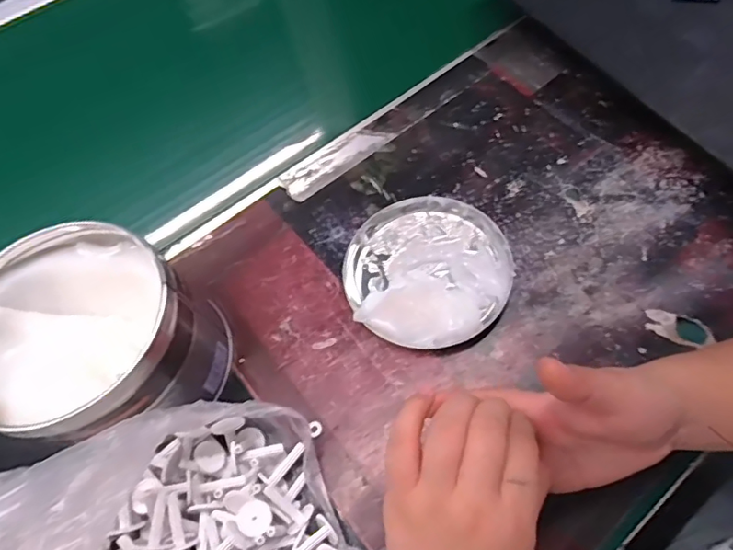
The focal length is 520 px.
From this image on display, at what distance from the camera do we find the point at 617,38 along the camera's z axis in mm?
472

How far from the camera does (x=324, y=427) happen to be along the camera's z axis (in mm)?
371

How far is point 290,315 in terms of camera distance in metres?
0.412

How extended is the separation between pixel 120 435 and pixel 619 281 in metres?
0.345

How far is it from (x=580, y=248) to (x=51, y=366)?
0.380 metres

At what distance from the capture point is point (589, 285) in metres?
0.385

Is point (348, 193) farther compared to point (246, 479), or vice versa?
point (348, 193)

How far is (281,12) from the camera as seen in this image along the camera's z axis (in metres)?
0.897

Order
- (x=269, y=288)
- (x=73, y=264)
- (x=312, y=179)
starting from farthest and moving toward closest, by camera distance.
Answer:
(x=312, y=179) → (x=269, y=288) → (x=73, y=264)

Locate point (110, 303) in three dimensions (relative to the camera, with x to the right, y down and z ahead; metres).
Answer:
(-0.173, 0.020, 0.381)

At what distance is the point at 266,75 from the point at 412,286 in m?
0.681

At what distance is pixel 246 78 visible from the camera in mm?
899

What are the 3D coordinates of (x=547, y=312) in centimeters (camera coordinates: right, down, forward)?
(13.8, 2.8, 38.0)

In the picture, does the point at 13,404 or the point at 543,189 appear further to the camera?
the point at 543,189

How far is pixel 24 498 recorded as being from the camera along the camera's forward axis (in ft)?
0.885

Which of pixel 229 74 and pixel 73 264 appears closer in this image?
pixel 73 264

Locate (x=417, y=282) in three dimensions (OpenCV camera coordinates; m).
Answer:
(0.039, 0.006, 0.385)

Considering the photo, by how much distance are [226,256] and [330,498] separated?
0.692 ft

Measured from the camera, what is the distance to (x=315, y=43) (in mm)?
941

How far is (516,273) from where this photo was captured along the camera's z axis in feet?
1.312

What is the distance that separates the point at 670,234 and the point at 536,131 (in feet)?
0.492

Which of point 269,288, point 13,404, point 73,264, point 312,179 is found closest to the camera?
point 13,404

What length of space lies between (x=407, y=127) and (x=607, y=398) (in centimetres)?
32.3
